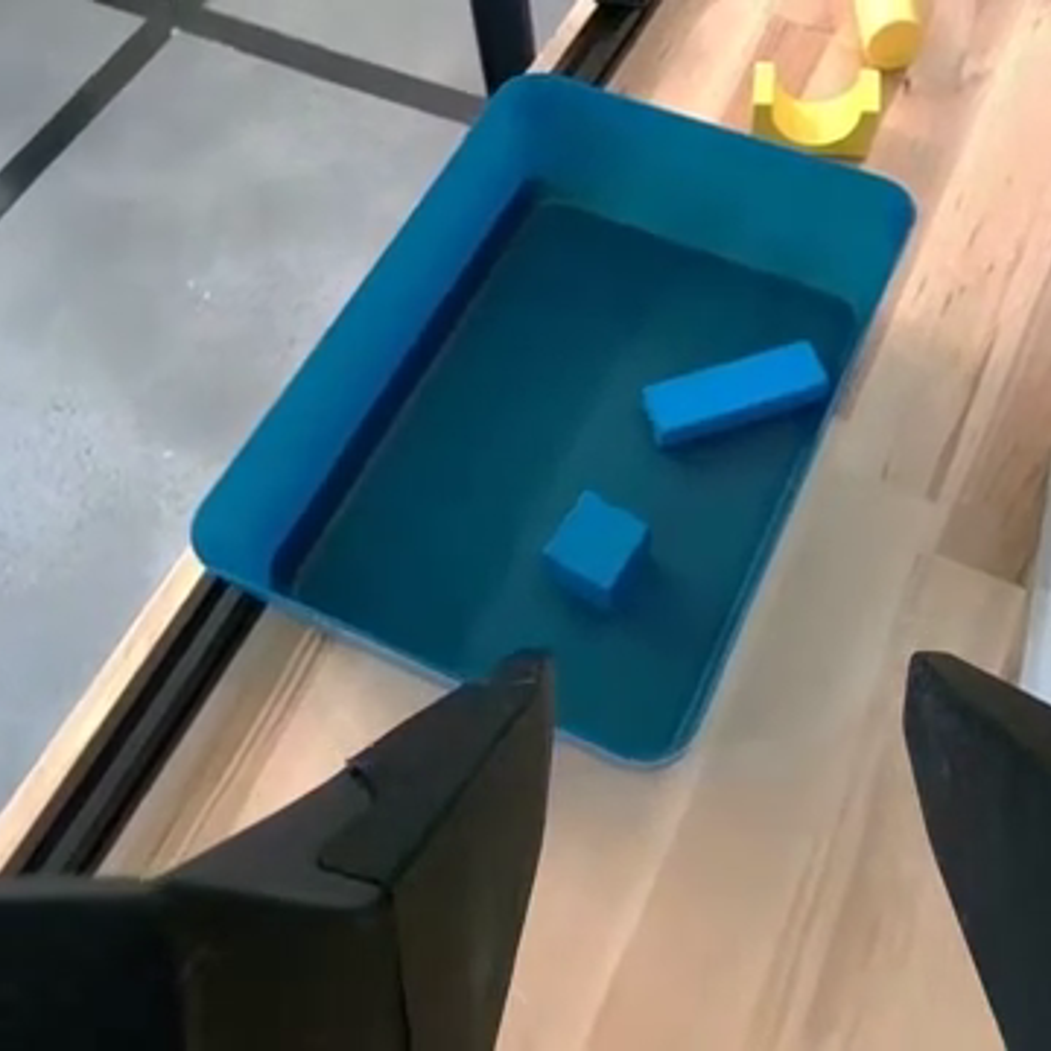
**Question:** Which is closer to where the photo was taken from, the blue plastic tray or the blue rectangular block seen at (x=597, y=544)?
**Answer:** blue rectangular block

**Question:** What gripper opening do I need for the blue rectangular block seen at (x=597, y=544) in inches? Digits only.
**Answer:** 1.3

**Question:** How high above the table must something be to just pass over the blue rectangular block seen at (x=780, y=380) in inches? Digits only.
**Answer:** 0.7

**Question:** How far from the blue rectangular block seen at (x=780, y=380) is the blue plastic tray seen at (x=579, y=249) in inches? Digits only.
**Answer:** 4.8

